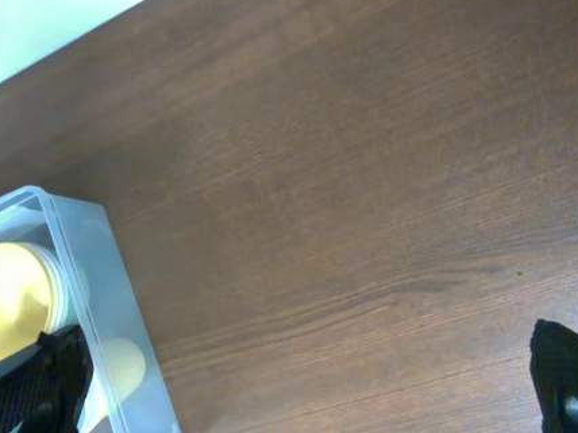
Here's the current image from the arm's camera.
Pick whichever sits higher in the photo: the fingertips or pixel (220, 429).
the fingertips
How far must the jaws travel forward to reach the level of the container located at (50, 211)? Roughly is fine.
29 cm
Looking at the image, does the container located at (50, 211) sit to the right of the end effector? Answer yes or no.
no
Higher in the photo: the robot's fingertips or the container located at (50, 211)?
the container located at (50, 211)
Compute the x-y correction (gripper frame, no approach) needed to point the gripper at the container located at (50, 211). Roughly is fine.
left 24 cm and down 12 cm
